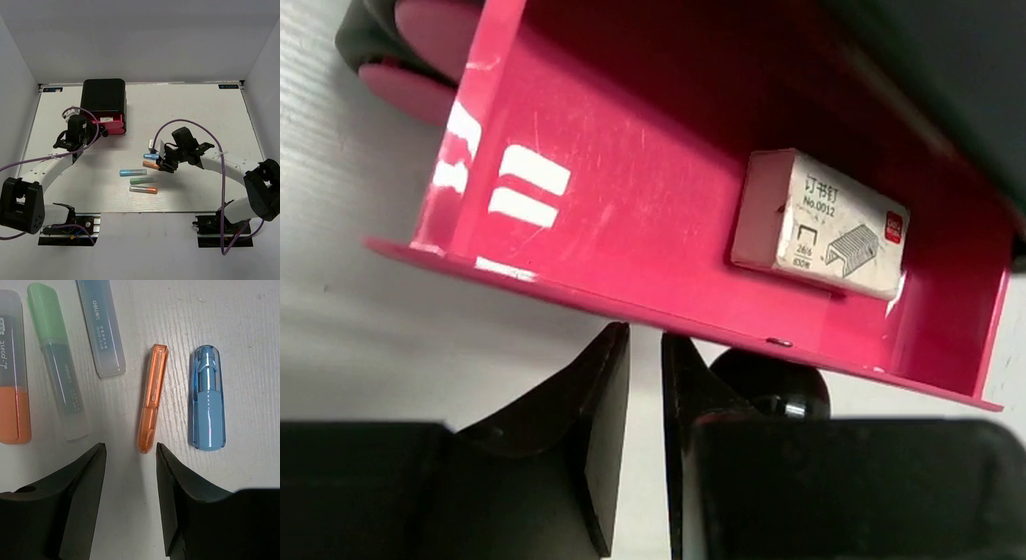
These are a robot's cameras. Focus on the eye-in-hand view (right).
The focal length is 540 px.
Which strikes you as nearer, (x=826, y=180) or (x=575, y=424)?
(x=575, y=424)

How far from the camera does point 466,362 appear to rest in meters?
0.236

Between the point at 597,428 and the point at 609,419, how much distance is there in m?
0.020

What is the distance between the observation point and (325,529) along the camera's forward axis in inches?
1.22

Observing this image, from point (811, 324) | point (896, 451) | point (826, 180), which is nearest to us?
point (896, 451)

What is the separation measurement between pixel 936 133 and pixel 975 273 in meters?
0.084

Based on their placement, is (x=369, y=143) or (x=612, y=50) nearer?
(x=612, y=50)

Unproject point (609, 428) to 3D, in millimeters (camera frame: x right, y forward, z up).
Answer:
(-9, 107, -29)

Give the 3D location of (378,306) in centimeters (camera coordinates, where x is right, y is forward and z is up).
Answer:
(-10.9, 21.4, -1.0)

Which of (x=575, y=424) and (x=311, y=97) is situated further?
(x=311, y=97)

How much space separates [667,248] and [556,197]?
0.035m

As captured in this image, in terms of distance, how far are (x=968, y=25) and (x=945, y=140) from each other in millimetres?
21

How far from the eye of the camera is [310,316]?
7.92 inches

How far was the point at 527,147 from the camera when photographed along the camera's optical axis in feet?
0.398

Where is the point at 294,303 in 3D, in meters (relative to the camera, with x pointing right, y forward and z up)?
(-0.132, 0.198, -0.009)

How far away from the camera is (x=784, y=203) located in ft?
0.467

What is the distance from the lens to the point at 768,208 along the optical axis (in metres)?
0.146

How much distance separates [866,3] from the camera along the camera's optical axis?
0.263 feet

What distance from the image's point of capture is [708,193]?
5.94 inches

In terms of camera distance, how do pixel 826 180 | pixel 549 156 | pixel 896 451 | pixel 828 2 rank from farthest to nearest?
1. pixel 826 180
2. pixel 549 156
3. pixel 828 2
4. pixel 896 451

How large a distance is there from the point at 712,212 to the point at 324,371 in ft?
0.529

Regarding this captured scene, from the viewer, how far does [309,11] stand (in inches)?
7.54
